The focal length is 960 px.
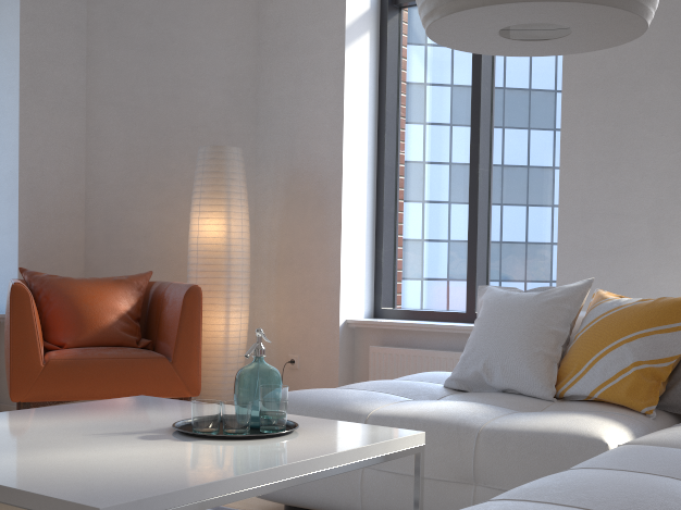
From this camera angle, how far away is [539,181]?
5259 millimetres

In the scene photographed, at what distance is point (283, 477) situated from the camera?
2056 mm

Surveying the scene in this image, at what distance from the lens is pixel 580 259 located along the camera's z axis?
15.1 feet

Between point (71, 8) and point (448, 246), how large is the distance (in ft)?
8.37

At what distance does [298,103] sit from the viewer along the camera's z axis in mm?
5662

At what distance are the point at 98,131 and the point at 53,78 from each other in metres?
0.38

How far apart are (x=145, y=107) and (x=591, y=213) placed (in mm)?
2698

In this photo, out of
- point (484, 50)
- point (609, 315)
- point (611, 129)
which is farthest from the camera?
point (611, 129)

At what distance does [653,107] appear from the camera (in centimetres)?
443

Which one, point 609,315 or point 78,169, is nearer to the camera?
point 609,315

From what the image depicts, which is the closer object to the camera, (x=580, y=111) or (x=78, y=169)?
(x=580, y=111)

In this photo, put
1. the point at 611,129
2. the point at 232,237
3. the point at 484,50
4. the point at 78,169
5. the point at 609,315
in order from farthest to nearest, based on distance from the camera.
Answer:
the point at 78,169
the point at 232,237
the point at 611,129
the point at 609,315
the point at 484,50

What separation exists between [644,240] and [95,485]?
3.25m

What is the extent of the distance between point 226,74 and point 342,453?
13.0 ft

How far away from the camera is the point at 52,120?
551 centimetres

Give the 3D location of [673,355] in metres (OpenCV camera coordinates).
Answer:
(1.11, 0.33, 3.18)

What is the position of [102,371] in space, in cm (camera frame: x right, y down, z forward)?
(-109, 54, 443)

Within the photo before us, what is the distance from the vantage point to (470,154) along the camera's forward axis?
5369 millimetres

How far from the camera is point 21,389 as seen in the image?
14.1 ft

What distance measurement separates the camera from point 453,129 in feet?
18.3

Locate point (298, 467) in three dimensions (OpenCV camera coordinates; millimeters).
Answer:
(-92, 466, 2099)

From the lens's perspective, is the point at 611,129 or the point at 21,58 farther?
the point at 21,58

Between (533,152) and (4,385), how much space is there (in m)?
3.19
